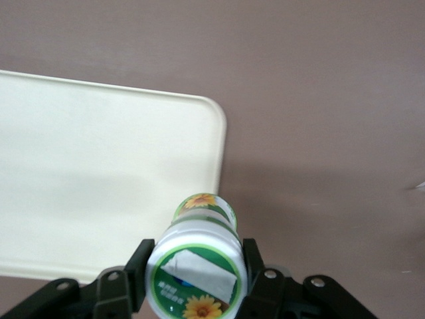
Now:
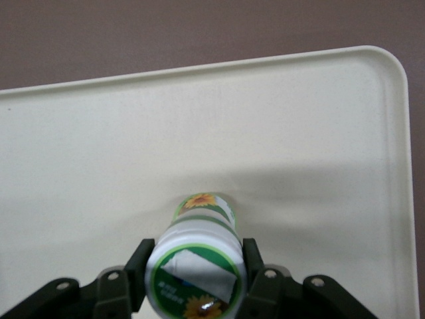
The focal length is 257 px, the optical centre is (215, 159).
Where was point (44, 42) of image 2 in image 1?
out of view
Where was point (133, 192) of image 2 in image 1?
[36, 156]
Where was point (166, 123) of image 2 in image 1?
[66, 115]
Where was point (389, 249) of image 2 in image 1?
hidden
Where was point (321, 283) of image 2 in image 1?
on the gripper
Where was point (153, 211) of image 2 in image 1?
[48, 171]
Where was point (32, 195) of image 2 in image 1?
out of view
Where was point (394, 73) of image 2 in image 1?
[220, 118]
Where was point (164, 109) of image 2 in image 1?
[66, 106]
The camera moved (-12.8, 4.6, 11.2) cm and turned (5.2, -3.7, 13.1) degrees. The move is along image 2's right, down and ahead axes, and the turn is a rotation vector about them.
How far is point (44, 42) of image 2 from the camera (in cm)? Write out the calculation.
Match in image 1: out of view, so can't triangulate
Depth by eye ≈ 21.5 cm
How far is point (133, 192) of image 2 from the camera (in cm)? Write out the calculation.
Match in image 1: (36, 156)
Lens distortion: small
Without the rotation = (36, 156) rotated by (-5.2, 3.7, -13.1) degrees = (64, 216)
Parallax in x = 64 - 133 = -69 px
Pixels from centre = 64 - 215 = -151 px
Depth = (focal length · move right - pixels from centre · move ahead) / parallax = (257 · (-12.8) - (-151) · 11.2) / (-69) = (-3289.6 - (-1691.2)) / (-69) = -1598.4 / (-69) = 23.2 cm
